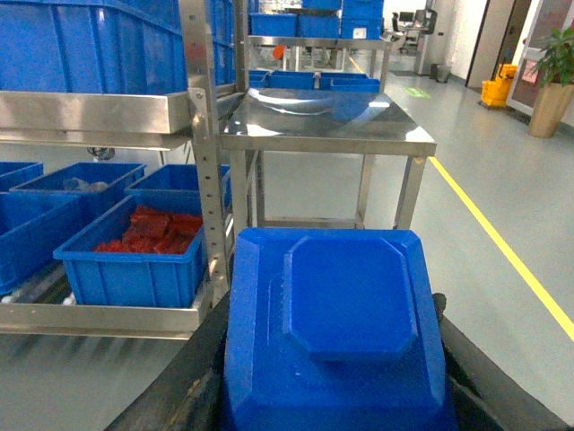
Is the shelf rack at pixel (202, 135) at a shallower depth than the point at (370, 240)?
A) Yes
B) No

B

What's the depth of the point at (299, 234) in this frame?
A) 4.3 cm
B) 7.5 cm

B

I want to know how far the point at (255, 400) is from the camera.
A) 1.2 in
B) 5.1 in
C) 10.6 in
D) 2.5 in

D

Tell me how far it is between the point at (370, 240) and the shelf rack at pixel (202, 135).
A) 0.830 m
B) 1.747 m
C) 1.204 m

A

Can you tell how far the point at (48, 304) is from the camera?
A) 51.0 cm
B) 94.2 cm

B

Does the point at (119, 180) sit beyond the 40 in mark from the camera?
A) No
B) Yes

B

